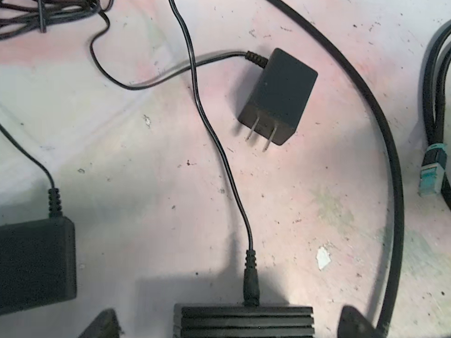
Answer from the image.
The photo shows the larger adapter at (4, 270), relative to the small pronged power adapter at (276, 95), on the left.
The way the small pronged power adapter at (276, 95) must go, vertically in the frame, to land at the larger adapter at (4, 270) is down.
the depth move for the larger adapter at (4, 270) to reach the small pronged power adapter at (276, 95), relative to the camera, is farther
